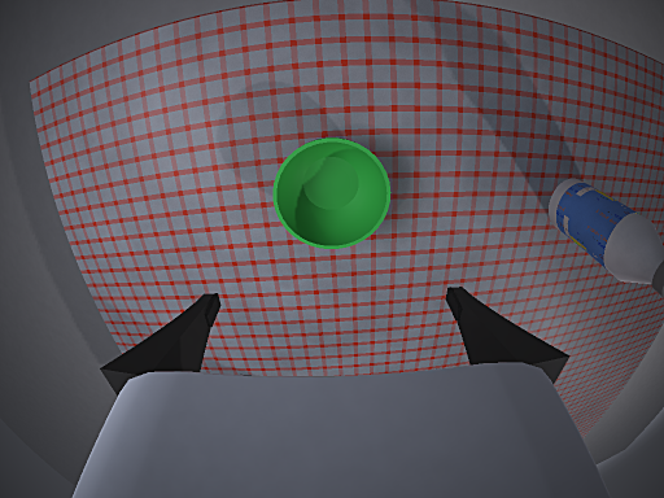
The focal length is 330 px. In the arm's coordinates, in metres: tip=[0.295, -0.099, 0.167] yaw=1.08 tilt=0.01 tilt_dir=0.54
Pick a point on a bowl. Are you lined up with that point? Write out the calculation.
Bowl: at (331, 193)
Going straight down, the gripper lands at: (328, 178)
Gap right in the image ≈ 0.003 m
Gap up in the image ≈ -0.013 m
Image right, in the arm's axes = (cos(yaw), sin(yaw)) = (cos(1.08), sin(1.08)) = (0.471, 0.882)
Image up, in the arm's axes = (-sin(yaw), cos(yaw)) = (-0.882, 0.471)
Move = gap right × image right + gap up × image up = 0.003 × (0.471, 0.882) + (-0.013) × (-0.882, 0.471) = (0.013, -0.003) m
Goal = tip + move = (0.295, -0.099) + (0.013, -0.003) = (0.308, -0.102) m
Distance to move = √(0.013² + (-0.003)²) = 0.013 m
Lined up (within 0.02 m)? 0.013 < 0.02, so yes
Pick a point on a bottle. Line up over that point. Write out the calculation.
Bottle: at (610, 232)
Going straight down, the gripper lands at: (328, 178)
Gap right in the image ≈ 0.236 m
Gap up in the image ≈ -0.012 m
Image right, in the arm's axes = (cos(yaw), sin(yaw)) = (cos(1.08), sin(1.08)) = (0.471, 0.882)
Image up, in the arm's axes = (-sin(yaw), cos(yaw)) = (-0.882, 0.471)
Move = gap right × image right + gap up × image up = 0.236 × (0.471, 0.882) + (-0.012) × (-0.882, 0.471) = (0.122, 0.203) m
Goal = tip + move = (0.295, -0.099) + (0.122, 0.203) = (0.417, 0.104) m
Distance to move = √(0.122² + 0.203²) = 0.237 m
Lined up before the move (within 0.02 m)? 0.237 ≥ 0.02, so no
